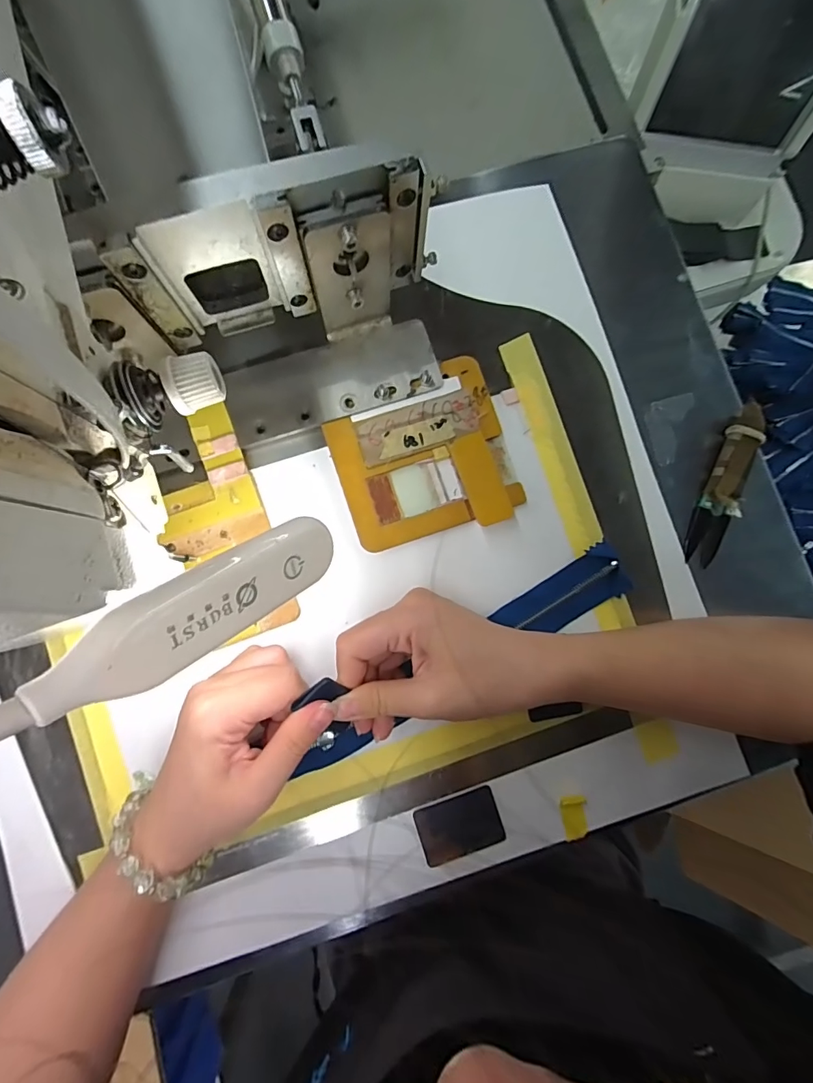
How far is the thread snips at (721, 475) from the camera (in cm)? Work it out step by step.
Edges: (759, 406), (698, 565)
True size ≈ 11.7 cm
Apparent size = sqrt((759 - 698)^2 + (565 - 406)^2) = 170 px
Focal length ≈ 450 px
Distance = focal length * true size / apparent size = 450 * 11.7 / 170 = 31.0 cm
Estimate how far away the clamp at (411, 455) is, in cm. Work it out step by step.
Edges: (340, 485), (501, 429)
True size ≈ 11.2 cm
Apparent size = sqrt((501 - 340)^2 + (485 - 429)^2) = 170 px
Distance = focal length * true size / apparent size = 450 * 11.2 / 170 = 29.6 cm
